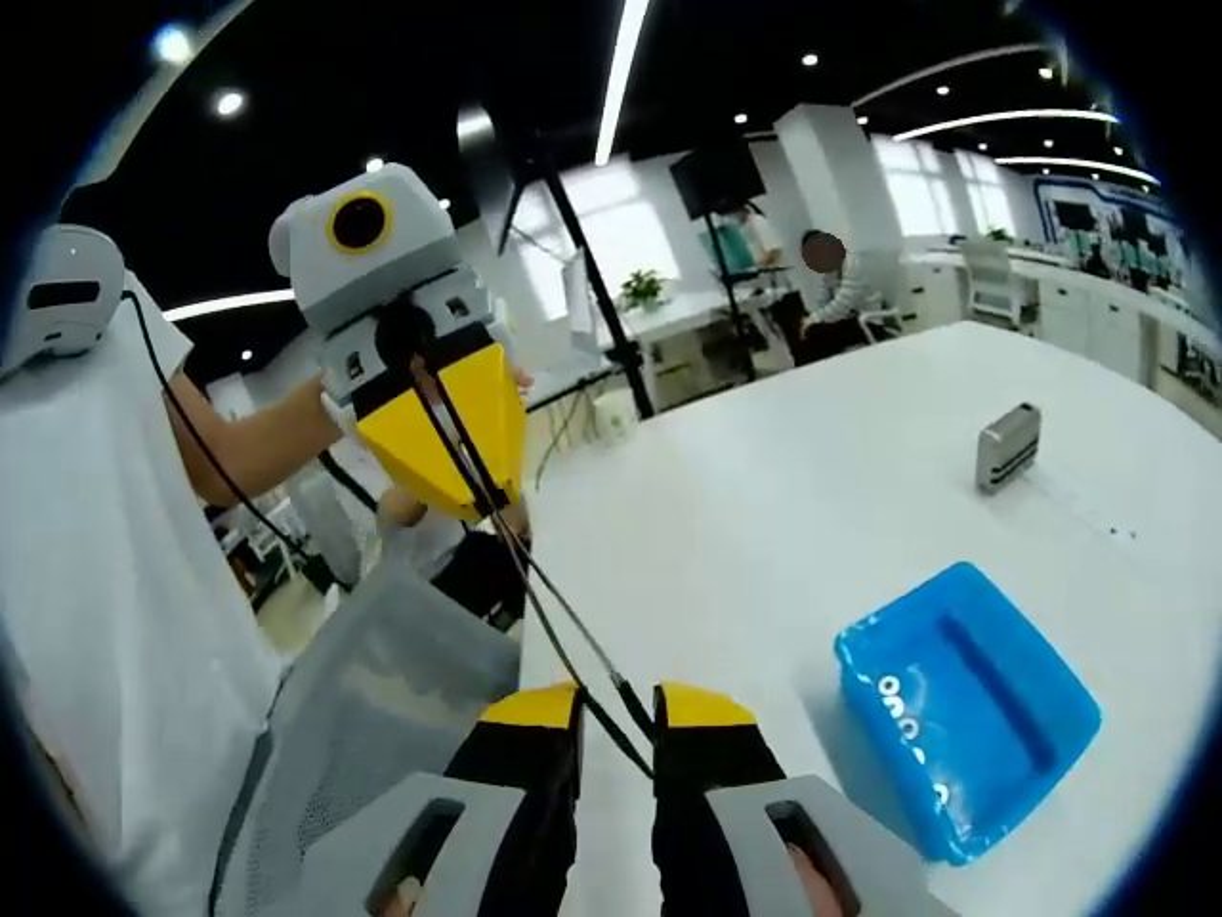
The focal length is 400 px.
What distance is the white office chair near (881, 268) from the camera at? 172.3 centimetres.
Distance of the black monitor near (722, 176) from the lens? 136.6 centimetres.
